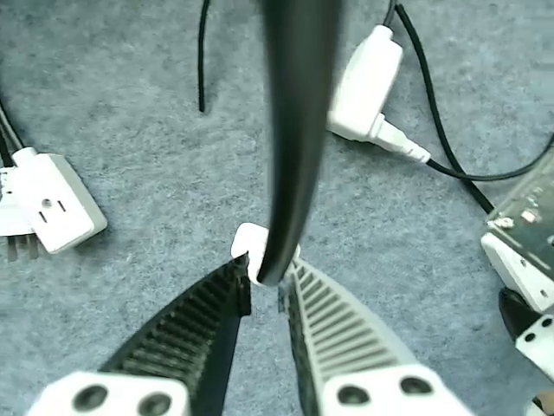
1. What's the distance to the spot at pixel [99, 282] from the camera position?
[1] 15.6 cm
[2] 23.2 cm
[2]
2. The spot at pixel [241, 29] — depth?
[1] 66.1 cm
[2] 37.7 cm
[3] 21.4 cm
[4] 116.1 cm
[3]
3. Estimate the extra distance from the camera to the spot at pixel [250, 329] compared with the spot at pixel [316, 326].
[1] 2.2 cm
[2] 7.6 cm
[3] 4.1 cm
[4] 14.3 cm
[4]
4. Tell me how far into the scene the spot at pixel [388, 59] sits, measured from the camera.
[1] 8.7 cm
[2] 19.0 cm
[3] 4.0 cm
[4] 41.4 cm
[2]
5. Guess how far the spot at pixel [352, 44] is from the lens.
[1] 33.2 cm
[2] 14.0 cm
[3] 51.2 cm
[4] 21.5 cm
[4]
